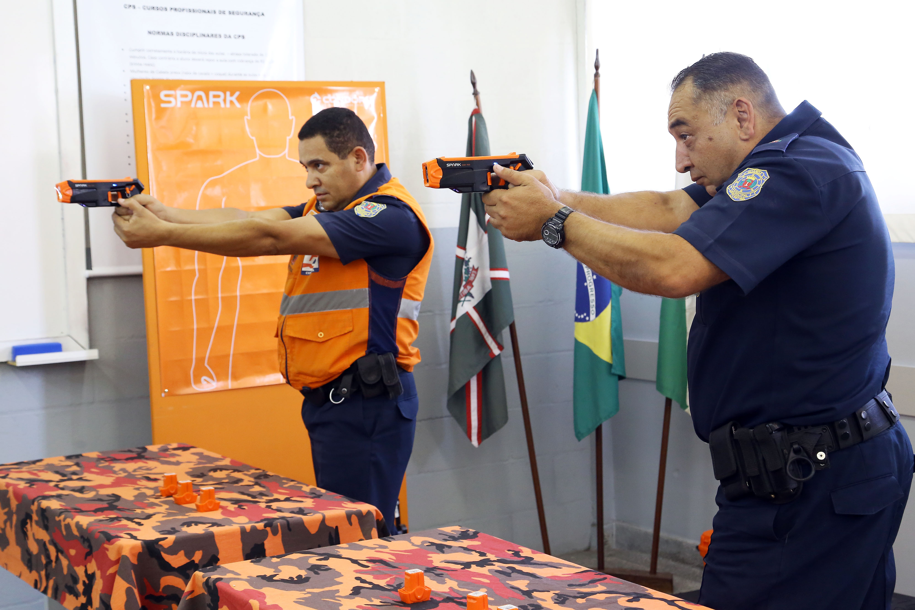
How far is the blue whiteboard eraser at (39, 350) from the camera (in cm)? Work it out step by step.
Edge pixels: (11, 353), (61, 344)
True size: about 15.8 cm
Apparent size = sqrt((61 - 11)^2 + (353 - 344)^2) = 51 px
Focal length: about 790 px
Distance = focal length * true size / apparent size = 790 * 15.8 / 51 = 244.7 cm
